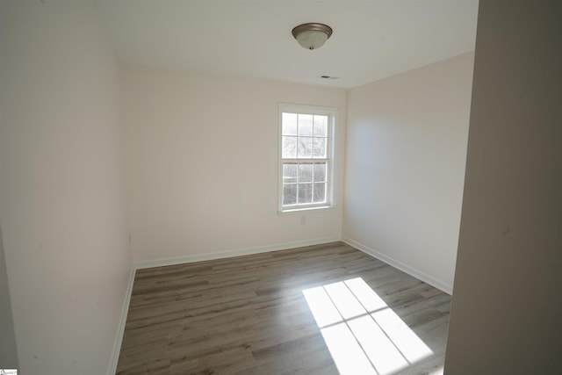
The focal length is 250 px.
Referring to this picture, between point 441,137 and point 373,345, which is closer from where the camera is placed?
point 373,345

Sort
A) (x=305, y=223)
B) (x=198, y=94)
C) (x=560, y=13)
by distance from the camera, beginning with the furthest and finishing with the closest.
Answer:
(x=305, y=223), (x=198, y=94), (x=560, y=13)

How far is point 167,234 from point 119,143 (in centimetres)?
127

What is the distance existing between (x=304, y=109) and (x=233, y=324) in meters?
2.96

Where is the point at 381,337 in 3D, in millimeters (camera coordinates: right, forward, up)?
(818, 2049, -1222)

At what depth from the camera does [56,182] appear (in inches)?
40.3

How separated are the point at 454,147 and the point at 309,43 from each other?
1.84 meters

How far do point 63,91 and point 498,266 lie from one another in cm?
175

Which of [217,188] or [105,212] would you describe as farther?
[217,188]

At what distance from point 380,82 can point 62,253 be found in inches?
144

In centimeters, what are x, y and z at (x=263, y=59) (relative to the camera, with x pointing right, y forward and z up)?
(-18, 266, 136)

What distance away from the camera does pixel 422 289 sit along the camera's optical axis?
2.79 m

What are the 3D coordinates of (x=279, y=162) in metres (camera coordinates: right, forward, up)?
(-0.02, 3.72, 0.38)

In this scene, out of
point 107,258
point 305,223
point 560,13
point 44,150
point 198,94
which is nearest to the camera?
point 560,13

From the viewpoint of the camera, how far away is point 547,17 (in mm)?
581

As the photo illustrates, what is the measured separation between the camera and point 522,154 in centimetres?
63

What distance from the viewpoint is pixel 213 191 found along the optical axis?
341 centimetres

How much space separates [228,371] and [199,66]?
9.70ft

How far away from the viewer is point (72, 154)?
3.94 ft

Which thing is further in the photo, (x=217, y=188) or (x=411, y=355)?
(x=217, y=188)

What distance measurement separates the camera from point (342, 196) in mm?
4234

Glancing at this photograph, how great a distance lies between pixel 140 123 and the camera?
118 inches

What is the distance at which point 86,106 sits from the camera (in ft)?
4.77
